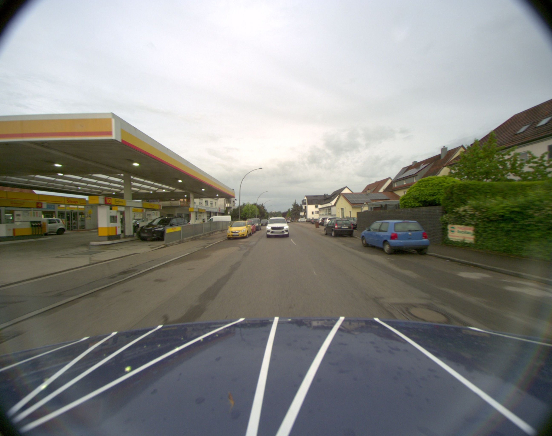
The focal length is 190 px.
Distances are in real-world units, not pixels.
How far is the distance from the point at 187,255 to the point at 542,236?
1315 centimetres

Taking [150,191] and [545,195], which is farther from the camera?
[150,191]

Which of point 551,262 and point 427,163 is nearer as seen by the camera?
point 551,262

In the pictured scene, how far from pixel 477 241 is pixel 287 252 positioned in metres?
7.82

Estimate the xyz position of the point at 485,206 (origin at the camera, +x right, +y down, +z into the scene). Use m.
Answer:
(7.99, -0.52, 7.43)

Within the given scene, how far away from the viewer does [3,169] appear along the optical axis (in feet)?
40.3

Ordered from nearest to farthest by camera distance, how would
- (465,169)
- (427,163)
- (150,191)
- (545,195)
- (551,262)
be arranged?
(551,262) → (545,195) → (465,169) → (150,191) → (427,163)

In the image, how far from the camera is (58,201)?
66.7ft

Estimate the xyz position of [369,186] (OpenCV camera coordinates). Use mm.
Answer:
(29181, -10539, 61392)

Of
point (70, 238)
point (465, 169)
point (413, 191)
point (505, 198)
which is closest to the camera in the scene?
point (505, 198)

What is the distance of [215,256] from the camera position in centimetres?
928

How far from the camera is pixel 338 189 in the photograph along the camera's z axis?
251 feet

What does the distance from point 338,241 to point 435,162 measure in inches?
1278

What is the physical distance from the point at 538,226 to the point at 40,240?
26.1 metres

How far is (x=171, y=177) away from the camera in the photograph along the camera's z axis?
50.6 feet

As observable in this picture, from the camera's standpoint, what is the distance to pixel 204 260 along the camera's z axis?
8397 millimetres

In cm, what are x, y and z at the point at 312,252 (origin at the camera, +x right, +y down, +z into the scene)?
(176, 160, 950)

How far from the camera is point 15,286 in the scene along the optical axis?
5309mm

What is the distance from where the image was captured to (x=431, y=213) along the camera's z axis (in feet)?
33.0

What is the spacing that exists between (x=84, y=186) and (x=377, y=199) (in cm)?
4263

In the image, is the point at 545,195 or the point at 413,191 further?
the point at 413,191

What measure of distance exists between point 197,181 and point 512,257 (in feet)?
60.7

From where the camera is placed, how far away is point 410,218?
1172 cm
